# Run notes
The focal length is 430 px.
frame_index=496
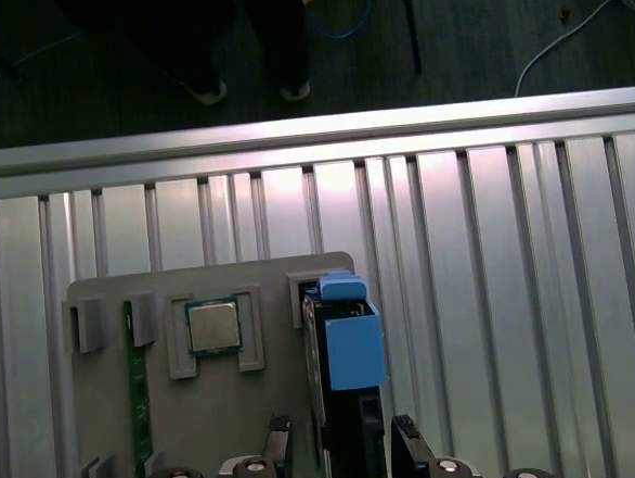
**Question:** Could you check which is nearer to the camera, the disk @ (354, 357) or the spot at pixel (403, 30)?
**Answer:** disk @ (354, 357)

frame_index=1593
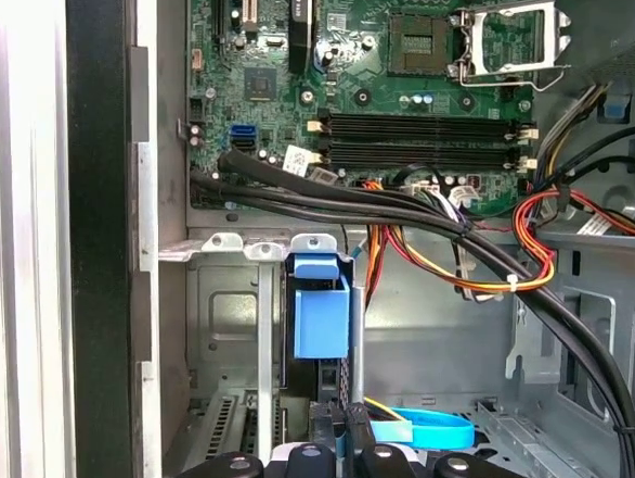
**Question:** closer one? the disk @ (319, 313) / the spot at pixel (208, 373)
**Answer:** disk @ (319, 313)

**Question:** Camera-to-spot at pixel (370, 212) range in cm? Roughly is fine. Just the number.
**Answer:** 24

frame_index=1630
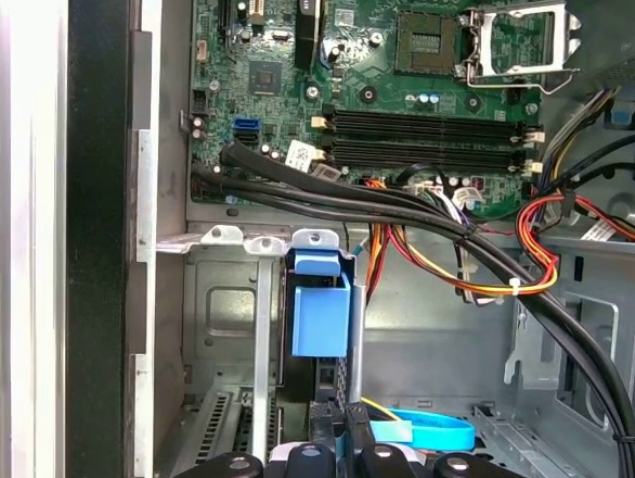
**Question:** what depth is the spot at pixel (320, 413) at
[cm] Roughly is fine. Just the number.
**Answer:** 16

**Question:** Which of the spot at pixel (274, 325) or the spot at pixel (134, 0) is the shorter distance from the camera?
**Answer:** spot at pixel (134, 0)

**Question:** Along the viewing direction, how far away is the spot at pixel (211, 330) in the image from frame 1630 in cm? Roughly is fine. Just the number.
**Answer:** 31

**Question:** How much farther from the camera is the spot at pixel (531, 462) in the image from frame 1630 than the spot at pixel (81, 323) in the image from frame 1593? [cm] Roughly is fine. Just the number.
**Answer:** 11

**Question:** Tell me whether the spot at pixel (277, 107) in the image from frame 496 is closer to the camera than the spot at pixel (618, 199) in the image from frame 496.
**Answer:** No.

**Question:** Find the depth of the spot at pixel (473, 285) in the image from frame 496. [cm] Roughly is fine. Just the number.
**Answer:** 32

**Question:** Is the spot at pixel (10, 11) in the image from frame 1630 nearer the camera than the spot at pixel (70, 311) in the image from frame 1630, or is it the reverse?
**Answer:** spot at pixel (70, 311) in the image from frame 1630

